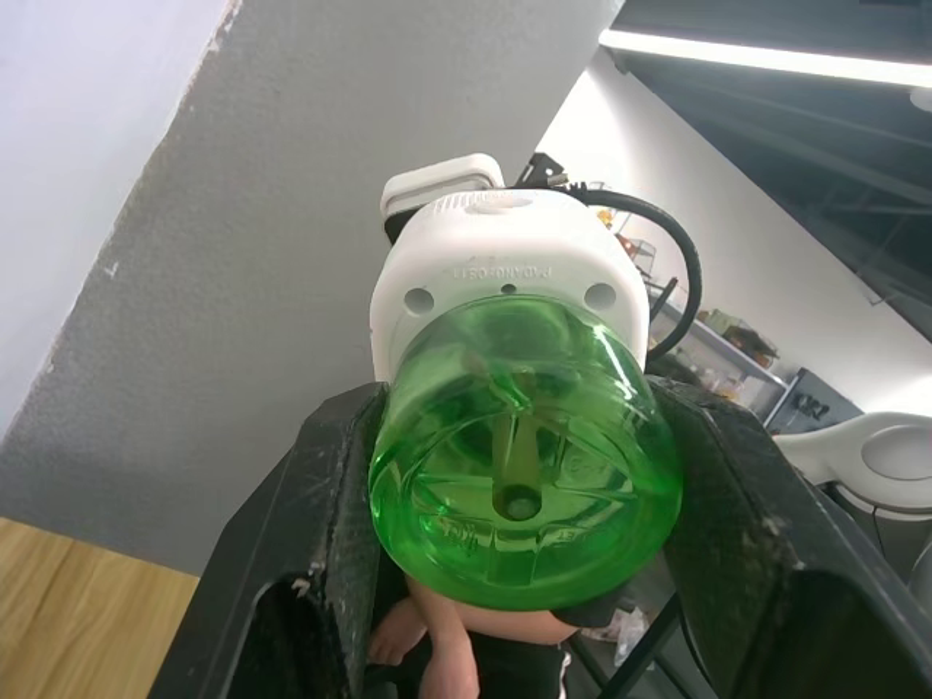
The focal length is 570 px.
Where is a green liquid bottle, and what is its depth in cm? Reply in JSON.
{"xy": [526, 476], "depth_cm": 7.9}
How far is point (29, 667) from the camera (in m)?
0.349
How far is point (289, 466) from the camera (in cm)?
7.1
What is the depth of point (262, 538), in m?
0.062
